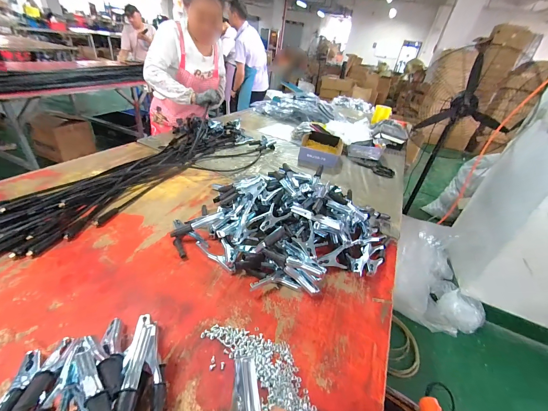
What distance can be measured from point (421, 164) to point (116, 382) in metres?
2.368

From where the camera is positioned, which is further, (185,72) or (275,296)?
(185,72)

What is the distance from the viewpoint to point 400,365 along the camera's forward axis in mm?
1313

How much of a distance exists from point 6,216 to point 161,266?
443 millimetres

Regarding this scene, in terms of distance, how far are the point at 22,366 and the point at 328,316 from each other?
550 mm

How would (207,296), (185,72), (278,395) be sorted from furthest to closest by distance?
(185,72)
(207,296)
(278,395)

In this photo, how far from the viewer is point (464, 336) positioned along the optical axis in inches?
58.14

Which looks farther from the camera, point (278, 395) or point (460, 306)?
point (460, 306)

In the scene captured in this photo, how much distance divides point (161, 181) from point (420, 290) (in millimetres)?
1523

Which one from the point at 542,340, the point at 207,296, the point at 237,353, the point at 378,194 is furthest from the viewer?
the point at 542,340

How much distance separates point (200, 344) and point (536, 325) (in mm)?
1977

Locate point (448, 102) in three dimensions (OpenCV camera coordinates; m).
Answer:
(1.239, -0.732, 1.734)

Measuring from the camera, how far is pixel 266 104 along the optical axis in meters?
2.027

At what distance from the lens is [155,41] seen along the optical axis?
3.656ft

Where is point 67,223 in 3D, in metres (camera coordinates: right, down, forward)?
(-0.572, 0.049, 0.674)

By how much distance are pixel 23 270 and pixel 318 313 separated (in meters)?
0.670

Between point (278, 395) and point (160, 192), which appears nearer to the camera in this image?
point (278, 395)

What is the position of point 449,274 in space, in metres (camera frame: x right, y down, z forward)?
(1.212, 0.481, 1.688)

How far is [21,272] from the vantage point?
54.3 cm

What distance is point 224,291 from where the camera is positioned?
1.872 feet

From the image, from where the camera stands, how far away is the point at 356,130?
66.69 inches

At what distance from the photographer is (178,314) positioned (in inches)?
20.05

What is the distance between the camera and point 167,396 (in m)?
0.393
